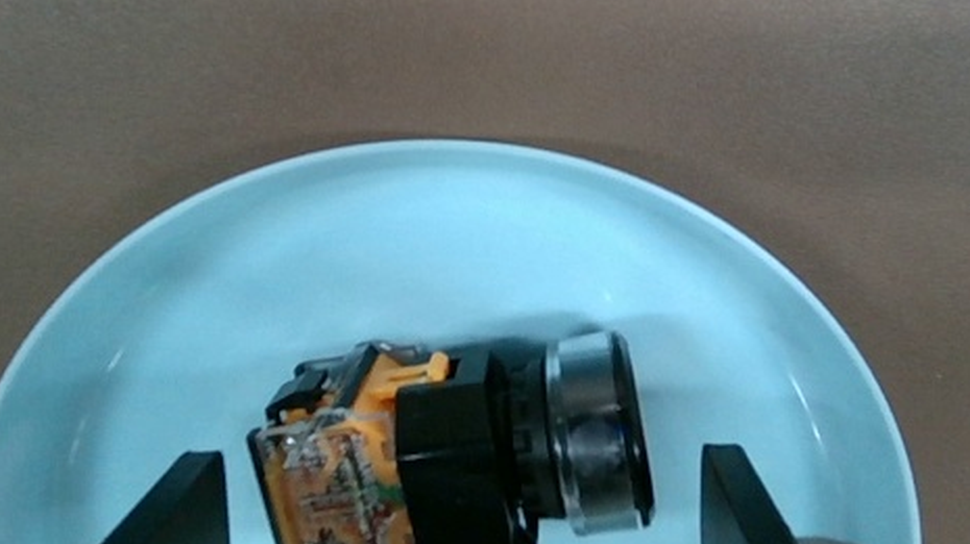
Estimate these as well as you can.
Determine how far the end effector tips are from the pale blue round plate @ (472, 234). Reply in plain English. Straight-line range from the fingertips to the pale blue round plate @ (472, 234): 4.8cm.
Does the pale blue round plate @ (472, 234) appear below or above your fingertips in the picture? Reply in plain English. In the picture, the pale blue round plate @ (472, 234) is above the fingertips.
